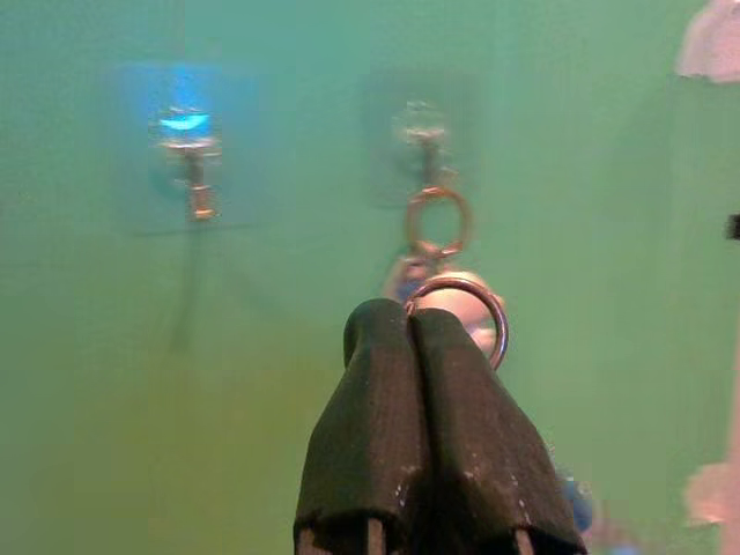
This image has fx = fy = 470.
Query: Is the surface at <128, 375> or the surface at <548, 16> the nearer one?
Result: the surface at <128, 375>
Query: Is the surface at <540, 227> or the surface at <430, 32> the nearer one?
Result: the surface at <430, 32>
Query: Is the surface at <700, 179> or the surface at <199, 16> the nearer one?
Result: the surface at <199, 16>
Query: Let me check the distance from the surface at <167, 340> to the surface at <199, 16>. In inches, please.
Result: 4.8 inches
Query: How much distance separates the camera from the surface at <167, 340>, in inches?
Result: 7.3 inches
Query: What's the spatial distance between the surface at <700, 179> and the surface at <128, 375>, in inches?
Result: 12.1 inches
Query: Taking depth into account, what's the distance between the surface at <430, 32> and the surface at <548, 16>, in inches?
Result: 2.4 inches
